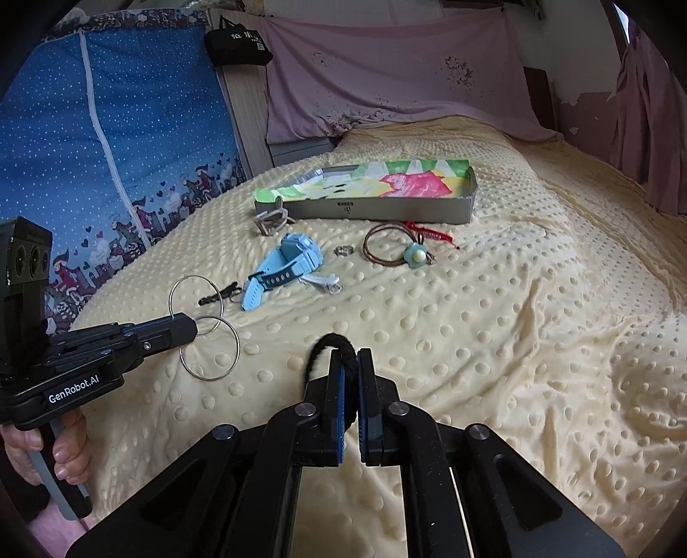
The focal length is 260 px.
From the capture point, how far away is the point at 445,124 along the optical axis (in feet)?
3.467

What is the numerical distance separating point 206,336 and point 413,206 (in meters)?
0.272

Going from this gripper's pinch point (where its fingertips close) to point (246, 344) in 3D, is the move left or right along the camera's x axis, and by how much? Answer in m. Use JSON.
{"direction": "left", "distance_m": 0.083}

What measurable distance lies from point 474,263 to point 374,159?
561mm

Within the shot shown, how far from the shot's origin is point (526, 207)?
32.1 centimetres

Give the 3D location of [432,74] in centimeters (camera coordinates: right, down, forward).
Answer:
(55.2, -135.9, 118.8)

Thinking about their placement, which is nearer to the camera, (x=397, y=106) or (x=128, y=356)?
(x=128, y=356)

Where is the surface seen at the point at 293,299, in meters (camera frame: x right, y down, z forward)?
(-0.048, 0.009, 0.244)

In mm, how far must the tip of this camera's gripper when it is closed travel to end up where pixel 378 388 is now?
38

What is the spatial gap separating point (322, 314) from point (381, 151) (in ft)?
2.439

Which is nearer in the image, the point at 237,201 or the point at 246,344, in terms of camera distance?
the point at 246,344

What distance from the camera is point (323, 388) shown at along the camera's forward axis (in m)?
0.092

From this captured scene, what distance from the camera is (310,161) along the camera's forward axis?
0.771m

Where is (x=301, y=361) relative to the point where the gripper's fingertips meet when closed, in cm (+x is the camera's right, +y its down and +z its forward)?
(-3.0, 1.1, 4.1)

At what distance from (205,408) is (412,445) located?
0.526ft

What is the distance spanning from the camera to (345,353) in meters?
0.111

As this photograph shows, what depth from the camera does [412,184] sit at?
0.466 metres

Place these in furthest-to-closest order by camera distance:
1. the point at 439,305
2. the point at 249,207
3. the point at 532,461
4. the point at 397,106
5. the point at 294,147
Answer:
the point at 294,147 → the point at 397,106 → the point at 249,207 → the point at 439,305 → the point at 532,461

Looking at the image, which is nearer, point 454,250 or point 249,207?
point 454,250

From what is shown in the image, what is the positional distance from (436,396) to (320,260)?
186 mm

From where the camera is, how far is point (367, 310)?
7.75 inches

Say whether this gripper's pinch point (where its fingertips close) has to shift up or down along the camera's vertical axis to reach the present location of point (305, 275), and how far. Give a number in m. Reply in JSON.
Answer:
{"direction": "up", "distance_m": 0.051}

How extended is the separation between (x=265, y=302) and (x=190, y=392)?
113 millimetres

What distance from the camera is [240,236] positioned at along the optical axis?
0.388 m

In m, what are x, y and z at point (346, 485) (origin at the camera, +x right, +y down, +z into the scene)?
(0.001, 0.105, 0.114)

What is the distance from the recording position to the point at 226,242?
14.89 inches

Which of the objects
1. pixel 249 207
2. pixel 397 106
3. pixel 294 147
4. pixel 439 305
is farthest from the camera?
pixel 294 147
